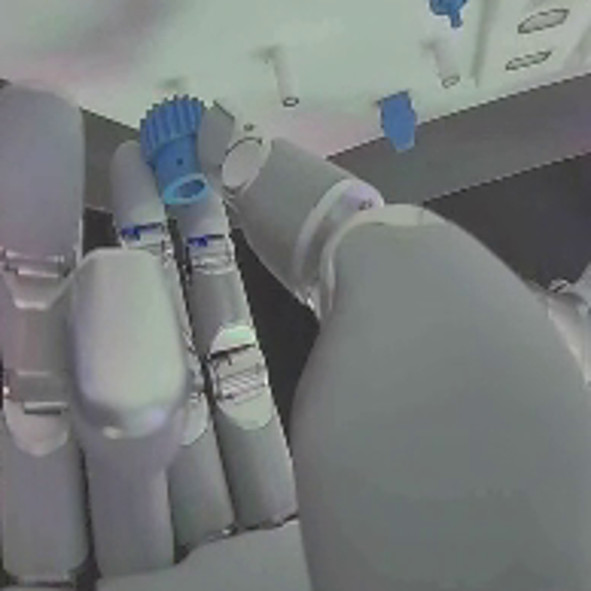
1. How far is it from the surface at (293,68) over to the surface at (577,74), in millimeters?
Approximately 208 mm
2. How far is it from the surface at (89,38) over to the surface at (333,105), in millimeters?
Approximately 140 mm
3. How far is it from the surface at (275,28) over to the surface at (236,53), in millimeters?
Approximately 19 mm
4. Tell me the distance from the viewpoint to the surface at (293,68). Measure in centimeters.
Approximately 17.4 cm
